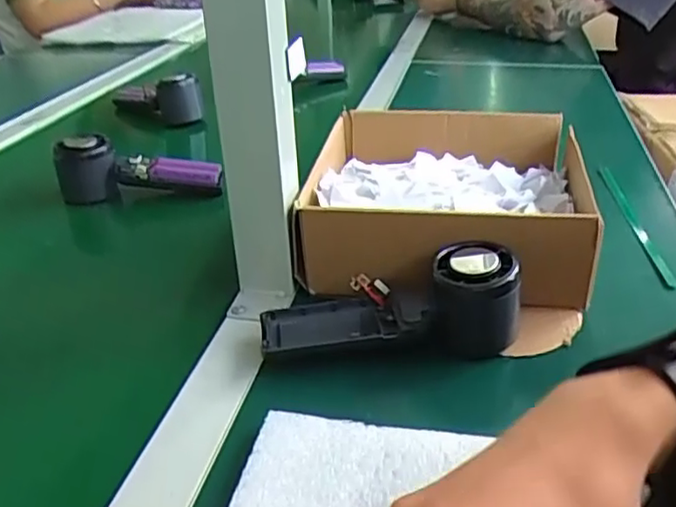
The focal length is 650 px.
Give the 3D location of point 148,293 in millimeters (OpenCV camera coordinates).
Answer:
(-203, 43, 697)

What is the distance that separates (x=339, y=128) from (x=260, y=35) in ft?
0.763

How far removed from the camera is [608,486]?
216mm

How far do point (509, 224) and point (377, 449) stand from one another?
17.0 cm

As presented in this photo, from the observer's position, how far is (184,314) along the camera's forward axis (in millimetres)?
718

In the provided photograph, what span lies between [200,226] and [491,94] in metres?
0.679

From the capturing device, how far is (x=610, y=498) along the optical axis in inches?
8.39

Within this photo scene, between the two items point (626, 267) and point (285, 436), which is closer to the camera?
point (285, 436)

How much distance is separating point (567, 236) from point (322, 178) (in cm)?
18.7

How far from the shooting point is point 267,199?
445 mm

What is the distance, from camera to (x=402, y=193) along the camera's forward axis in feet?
1.575

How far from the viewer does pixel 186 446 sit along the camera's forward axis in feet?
1.172

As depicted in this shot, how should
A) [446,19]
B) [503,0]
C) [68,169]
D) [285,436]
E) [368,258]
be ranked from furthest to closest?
[446,19]
[503,0]
[68,169]
[368,258]
[285,436]

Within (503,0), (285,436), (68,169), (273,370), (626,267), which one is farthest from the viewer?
(503,0)

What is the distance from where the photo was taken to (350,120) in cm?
60.5

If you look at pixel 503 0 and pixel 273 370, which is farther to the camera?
pixel 503 0

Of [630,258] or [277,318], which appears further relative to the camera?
[630,258]

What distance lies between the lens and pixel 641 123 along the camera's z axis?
38.38 inches

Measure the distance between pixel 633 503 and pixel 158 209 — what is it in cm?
52.6

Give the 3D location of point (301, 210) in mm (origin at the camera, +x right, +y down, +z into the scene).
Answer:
(-24, -29, 435)

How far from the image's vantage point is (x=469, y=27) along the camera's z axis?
1386 millimetres

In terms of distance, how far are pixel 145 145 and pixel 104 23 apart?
754 millimetres

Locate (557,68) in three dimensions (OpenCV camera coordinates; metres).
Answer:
(0.371, -0.314, 1.101)
